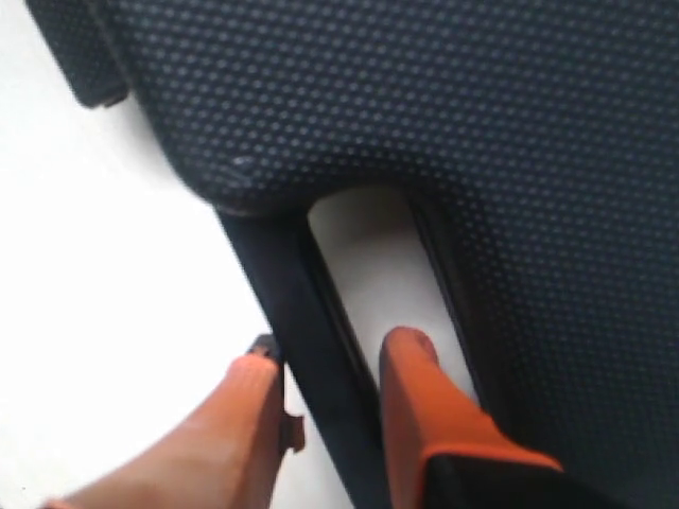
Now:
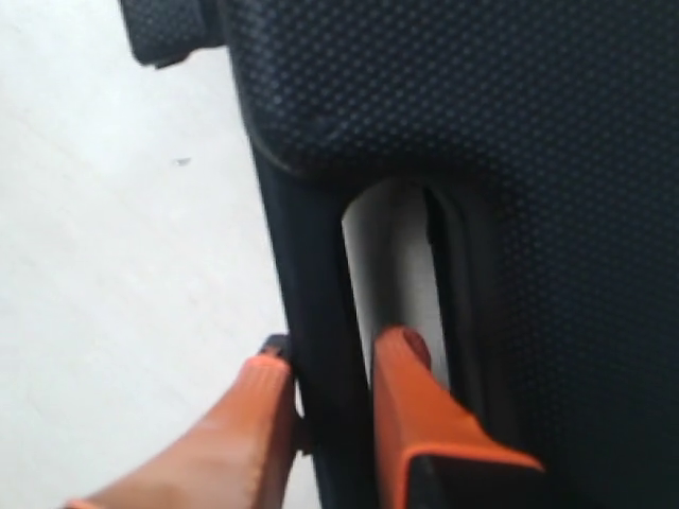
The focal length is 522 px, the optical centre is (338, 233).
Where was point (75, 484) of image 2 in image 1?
[85, 417]
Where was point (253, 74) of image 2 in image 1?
moved
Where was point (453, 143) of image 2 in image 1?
moved
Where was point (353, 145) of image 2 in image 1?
moved
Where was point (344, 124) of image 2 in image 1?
moved
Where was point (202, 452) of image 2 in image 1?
on the gripper
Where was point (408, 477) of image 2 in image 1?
on the gripper
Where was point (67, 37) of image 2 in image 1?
out of view
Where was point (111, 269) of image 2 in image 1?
hidden
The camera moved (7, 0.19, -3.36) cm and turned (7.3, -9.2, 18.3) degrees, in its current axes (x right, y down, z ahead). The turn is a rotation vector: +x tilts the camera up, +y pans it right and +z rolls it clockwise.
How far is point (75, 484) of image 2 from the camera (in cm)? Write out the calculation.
In image 1: (85, 417)
Lens distortion: small
Corrected for the turn = (85, 417) rotated by (-7.3, 9.2, -18.3) degrees = (248, 542)
Shift in x = 248 − 75 = 173 px
Pixels from centre = 248 − 338 = -90 px
Depth = (focal length × move right − pixels from centre × move ahead) ÷ shift = (522 × 7 − (-90) × (-3.36)) ÷ 173 = (3654 − 302.4) ÷ 173 = 3351.6 ÷ 173 = 19.4 cm
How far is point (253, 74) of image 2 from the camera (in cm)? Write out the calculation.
In image 1: it moved, so can't triangulate
Estimated depth ≈ 9.5 cm
